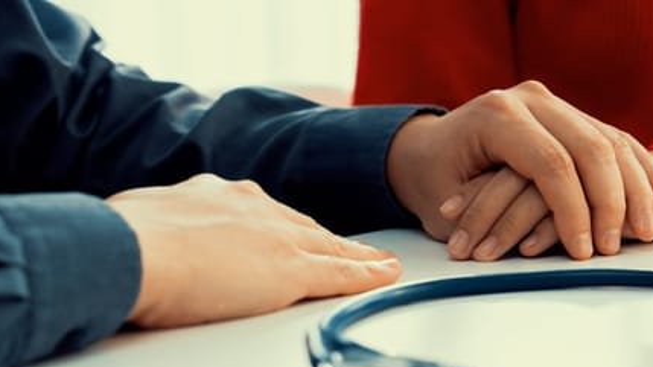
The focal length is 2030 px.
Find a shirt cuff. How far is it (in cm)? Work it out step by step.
Location: (72, 267)
Endpoints: (54, 194), (92, 341)
Size in the image = sqrt((92 - 54)^2 + (341 - 194)^2) = 152 px
Real size: about 8.4 cm
Depth = focal length * real size / size in the image = 2030 * 8.4 / 152 = 112.2 cm
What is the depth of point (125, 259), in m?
1.138
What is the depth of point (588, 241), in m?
1.402
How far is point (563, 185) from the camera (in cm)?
140.6
